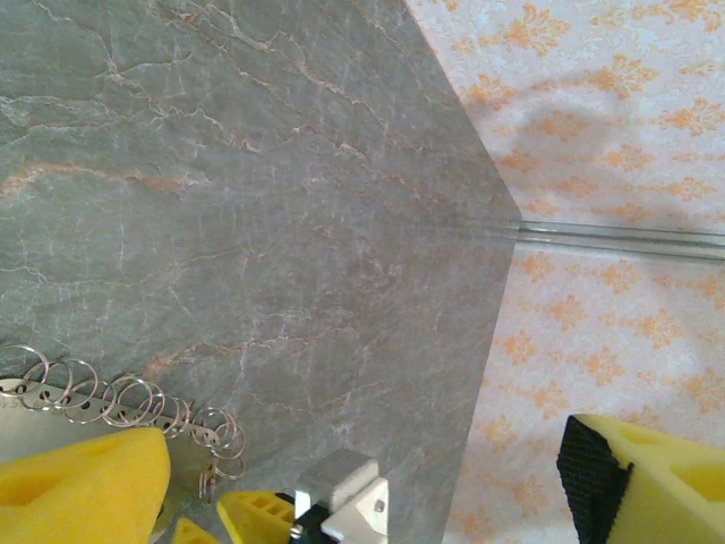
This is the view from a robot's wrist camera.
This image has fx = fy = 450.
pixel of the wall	(606, 147)
